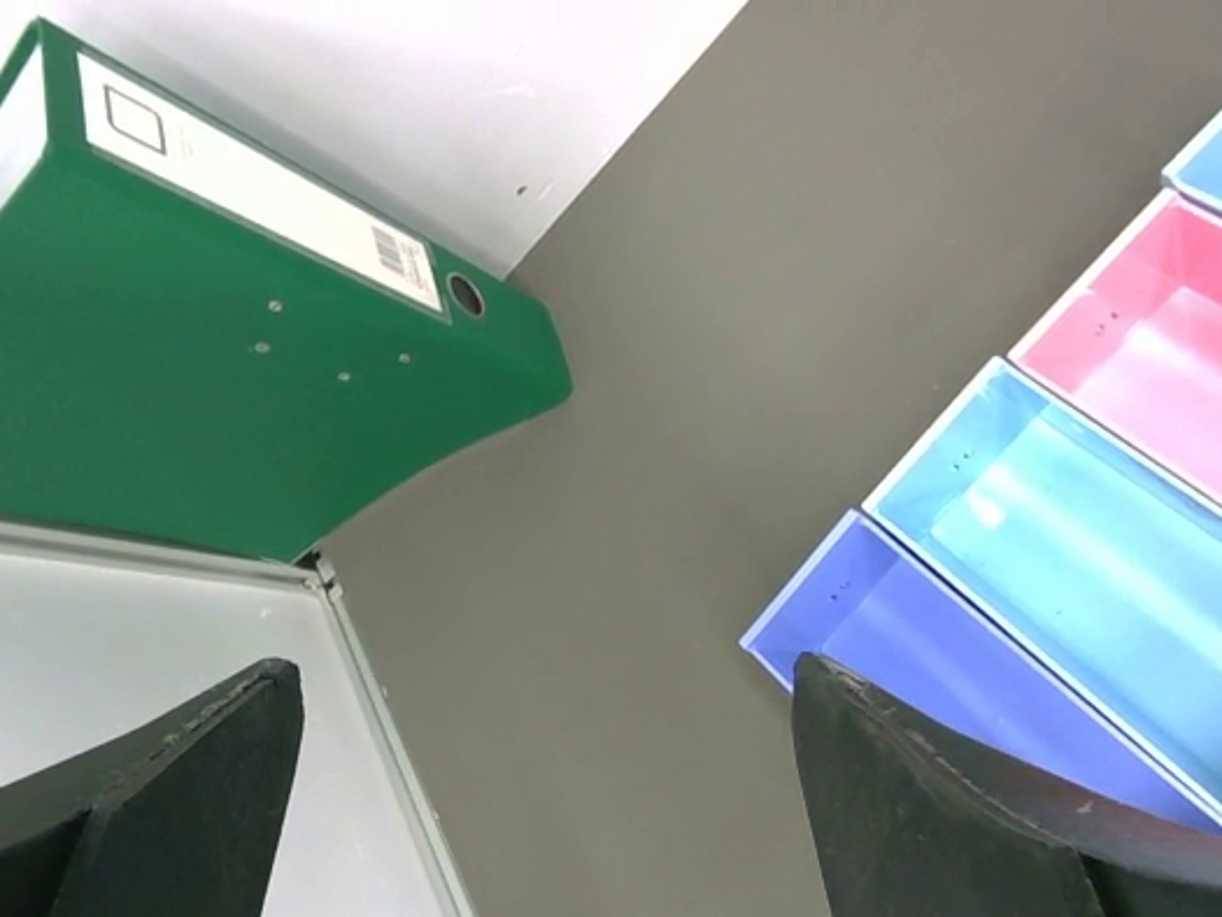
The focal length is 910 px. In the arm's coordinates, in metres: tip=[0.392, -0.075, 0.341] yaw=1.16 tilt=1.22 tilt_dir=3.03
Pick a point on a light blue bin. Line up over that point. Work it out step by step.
Light blue bin: at (1218, 168)
Spot straight below the gripper: (1009, 745)
Offset right in the picture ≈ 0.106 m
Offset up in the picture ≈ 0.193 m
Picture right, in the arm's axes = (cos(yaw), sin(yaw)) = (cos(1.16), sin(1.16)) = (0.399, 0.917)
Picture up, in the arm's axes = (-sin(yaw), cos(yaw)) = (-0.917, 0.399)
Move = offset right × picture right + offset up × picture up = 0.106 × (0.399, 0.917) + 0.193 × (-0.917, 0.399) = (-0.135, 0.174) m
New position = tip + move = (0.392, -0.075) + (-0.135, 0.174) = (0.257, 0.099) m
Length of the move = √((-0.135)² + 0.174²) = 0.220 m
Lined up to begin with (within 0.02 m)? 0.220 ≥ 0.02, so no
